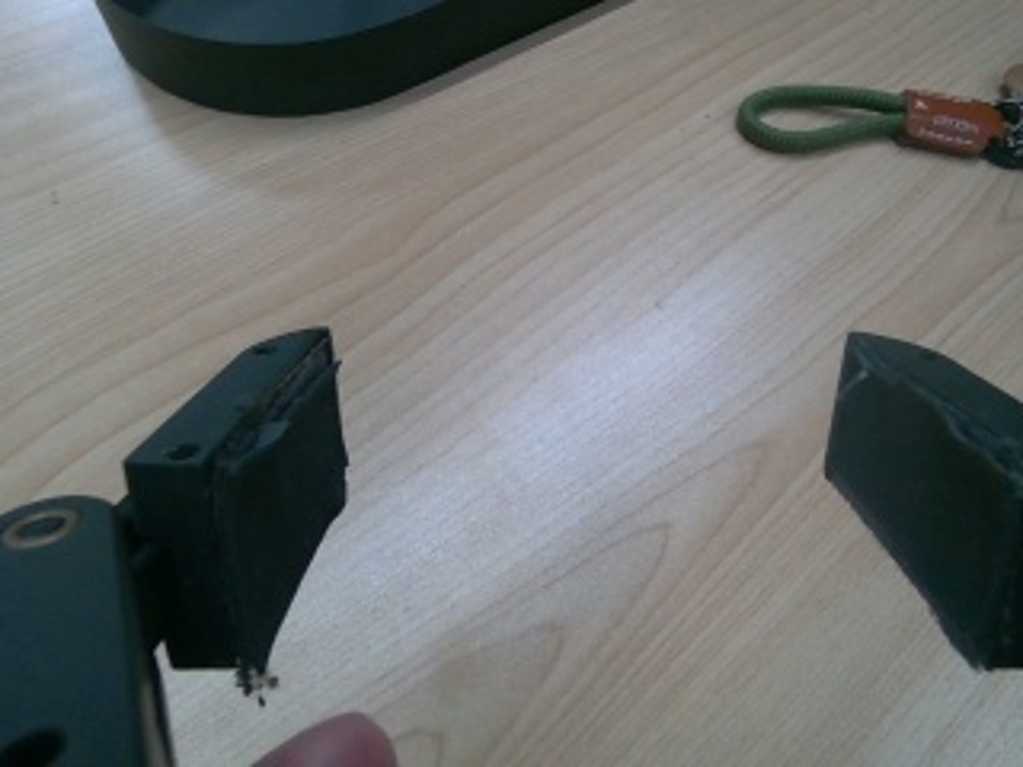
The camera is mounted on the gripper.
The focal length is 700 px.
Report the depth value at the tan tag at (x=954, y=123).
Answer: Approx. 26.2 cm.
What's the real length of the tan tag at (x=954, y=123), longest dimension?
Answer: Approx. 4.1 cm.
